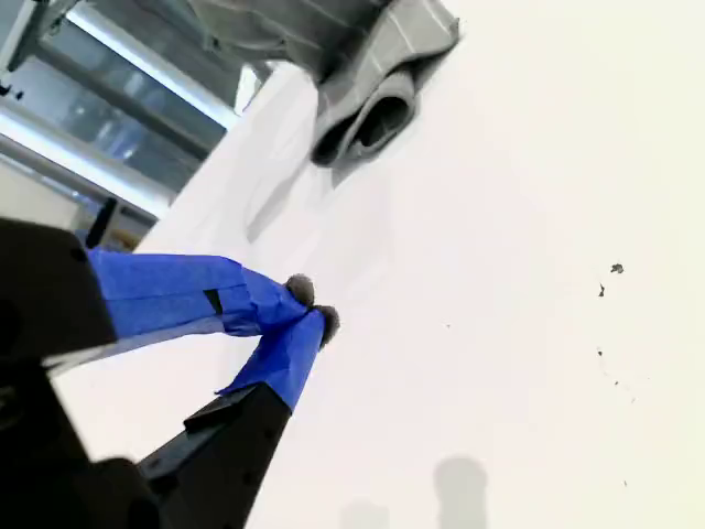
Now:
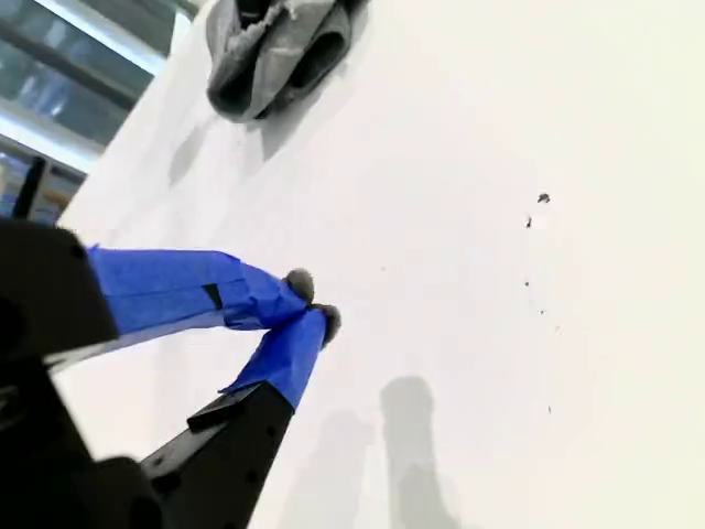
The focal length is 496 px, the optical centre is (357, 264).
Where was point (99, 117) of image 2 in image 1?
[171, 163]
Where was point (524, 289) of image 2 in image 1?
[596, 357]
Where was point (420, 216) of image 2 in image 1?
[485, 277]
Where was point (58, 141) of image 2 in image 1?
[129, 183]
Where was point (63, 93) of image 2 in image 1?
[136, 138]
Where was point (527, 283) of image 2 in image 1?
[600, 353]
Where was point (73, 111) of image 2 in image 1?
[145, 156]
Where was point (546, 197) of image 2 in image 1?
[620, 268]
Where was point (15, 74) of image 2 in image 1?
[94, 119]
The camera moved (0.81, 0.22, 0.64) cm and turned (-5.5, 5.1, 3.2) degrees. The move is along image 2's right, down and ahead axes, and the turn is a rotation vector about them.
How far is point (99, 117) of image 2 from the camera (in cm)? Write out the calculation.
Match in image 1: (171, 163)
Lens distortion: small
With the camera's turn undone = (171, 163) rotated by (5.5, -5.1, -3.2) degrees = (106, 120)
Shift in x = 106 - 99 = 7 px, too small to triangulate
Depth by eye ~ 227.7 cm
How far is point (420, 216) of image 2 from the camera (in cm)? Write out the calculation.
Match in image 1: (485, 277)
Lens distortion: small
With the camera's turn undone = (485, 277) rotated by (5.5, -5.1, -3.2) degrees = (438, 224)
Shift in x = 438 - 420 = 18 px
Pixels from centre = 438 - 357 = 81 px
Depth = (focal length * move right - pixels from centre * move ahead) / shift = (496 * 0.81 - 81 * 0.64) / 18 = (401.76 - 51.84) / 18 = 349.92 / 18 = 19.4 cm
